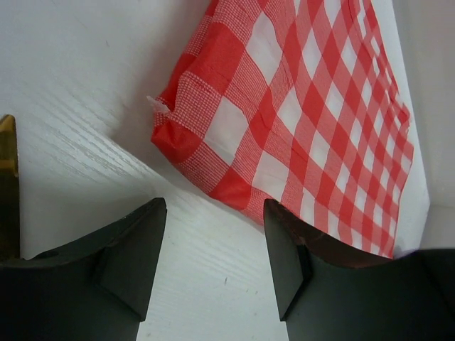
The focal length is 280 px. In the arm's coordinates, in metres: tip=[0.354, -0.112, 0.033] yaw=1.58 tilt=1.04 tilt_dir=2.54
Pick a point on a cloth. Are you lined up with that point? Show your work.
Cloth: at (280, 106)
Spot straight below the gripper: (186, 197)
Gap right in the picture ~ 0.069 m
Gap up in the picture ~ 0.058 m
Picture right, in the arm's axes = (cos(yaw), sin(yaw)) = (cos(1.58), sin(1.58)) = (-0.009, 1.000)
Picture up, in the arm's axes = (-sin(yaw), cos(yaw)) = (-1.000, -0.009)
Move = gap right * picture right + gap up * picture up = 0.069 * (-0.009, 1.000) + 0.058 * (-1.000, -0.009) = (-0.059, 0.068) m
Goal = tip + move = (0.354, -0.112) + (-0.059, 0.068) = (0.295, -0.044) m
Distance to move = sqrt((-0.059)**2 + 0.068**2) = 0.090 m
Lined up (within 0.02 m)? 0.090 >= 0.02, so no
